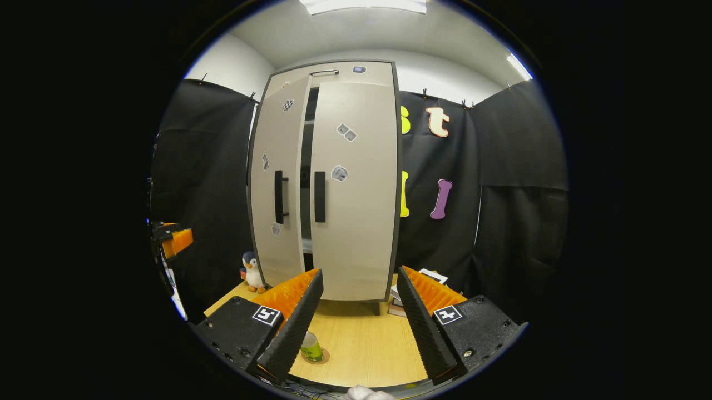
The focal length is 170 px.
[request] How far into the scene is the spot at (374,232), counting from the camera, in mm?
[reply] ~498 mm
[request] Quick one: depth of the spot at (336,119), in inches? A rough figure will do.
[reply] ~16 in
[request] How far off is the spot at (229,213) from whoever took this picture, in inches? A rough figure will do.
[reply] ~30 in
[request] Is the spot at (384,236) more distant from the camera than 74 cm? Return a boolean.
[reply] false
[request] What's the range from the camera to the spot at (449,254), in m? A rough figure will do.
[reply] ~1.10 m
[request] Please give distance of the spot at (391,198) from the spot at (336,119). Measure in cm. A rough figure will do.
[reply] ~31 cm
